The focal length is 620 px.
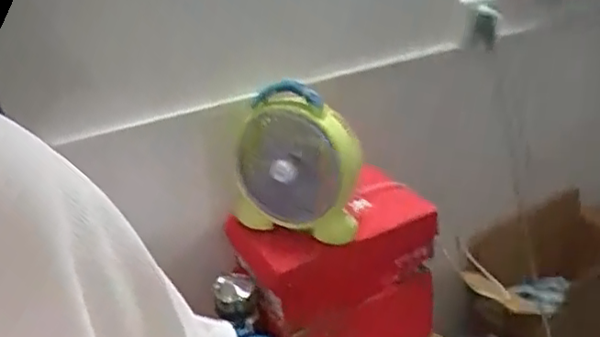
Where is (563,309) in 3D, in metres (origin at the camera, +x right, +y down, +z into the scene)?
(0.659, 0.352, 1.559)

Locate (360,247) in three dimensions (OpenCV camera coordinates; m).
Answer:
(0.099, 0.131, 1.029)

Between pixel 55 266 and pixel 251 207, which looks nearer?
pixel 55 266

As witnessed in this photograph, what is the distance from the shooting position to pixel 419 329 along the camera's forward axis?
114.7cm

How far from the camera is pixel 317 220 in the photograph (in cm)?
108.9

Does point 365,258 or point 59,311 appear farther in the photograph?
point 365,258

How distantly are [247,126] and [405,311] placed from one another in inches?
17.36

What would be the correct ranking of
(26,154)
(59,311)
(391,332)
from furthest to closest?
(391,332) > (26,154) > (59,311)

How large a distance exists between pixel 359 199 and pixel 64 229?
1.034 m

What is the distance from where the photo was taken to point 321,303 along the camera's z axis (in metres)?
1.116

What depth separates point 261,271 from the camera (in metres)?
1.124

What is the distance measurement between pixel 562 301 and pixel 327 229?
0.792 m

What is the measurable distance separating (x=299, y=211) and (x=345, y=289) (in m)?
0.157

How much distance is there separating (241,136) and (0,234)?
2.952 feet

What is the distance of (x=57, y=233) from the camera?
185 millimetres

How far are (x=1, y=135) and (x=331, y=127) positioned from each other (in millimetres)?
860

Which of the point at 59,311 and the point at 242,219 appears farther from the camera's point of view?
the point at 242,219

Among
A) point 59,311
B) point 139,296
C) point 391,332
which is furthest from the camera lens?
point 391,332

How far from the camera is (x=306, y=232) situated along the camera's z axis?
3.565 feet

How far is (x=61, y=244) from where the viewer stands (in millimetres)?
184

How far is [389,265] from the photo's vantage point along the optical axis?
3.369 ft

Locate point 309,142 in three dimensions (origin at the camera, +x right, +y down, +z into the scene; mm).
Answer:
(16, -43, 1030)

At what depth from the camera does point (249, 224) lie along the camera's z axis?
1118mm
